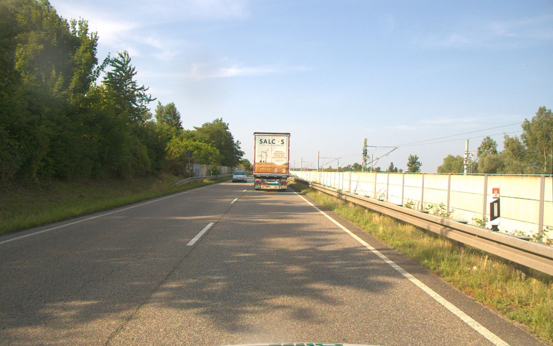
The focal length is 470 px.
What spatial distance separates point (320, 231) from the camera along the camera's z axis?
1190 cm

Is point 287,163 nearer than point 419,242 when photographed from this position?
No

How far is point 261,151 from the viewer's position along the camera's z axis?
106ft

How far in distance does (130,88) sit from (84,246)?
32.3 metres

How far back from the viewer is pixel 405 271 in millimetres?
7353

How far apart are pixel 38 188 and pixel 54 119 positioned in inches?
170

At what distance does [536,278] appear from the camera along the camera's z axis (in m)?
6.34

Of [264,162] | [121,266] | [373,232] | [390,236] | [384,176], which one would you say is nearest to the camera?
[121,266]

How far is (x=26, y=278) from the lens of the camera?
648 cm

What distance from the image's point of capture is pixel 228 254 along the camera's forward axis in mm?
8585

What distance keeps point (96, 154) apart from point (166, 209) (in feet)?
38.9

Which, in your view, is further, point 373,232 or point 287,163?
point 287,163

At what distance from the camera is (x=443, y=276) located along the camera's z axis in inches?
274

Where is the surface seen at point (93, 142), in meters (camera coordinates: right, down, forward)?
(-11.18, -1.57, 27.67)

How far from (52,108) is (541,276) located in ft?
79.2

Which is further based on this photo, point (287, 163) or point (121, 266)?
point (287, 163)

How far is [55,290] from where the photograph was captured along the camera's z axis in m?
5.86

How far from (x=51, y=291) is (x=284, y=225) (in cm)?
779

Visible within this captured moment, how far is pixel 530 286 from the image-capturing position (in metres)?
5.96

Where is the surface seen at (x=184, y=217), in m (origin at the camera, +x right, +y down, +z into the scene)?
(-3.11, 1.45, 14.92)

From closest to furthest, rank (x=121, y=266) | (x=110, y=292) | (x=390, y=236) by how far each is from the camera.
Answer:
(x=110, y=292), (x=121, y=266), (x=390, y=236)

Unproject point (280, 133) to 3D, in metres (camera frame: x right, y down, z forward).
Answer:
(-0.07, -2.40, 32.47)

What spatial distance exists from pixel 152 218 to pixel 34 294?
8910 mm
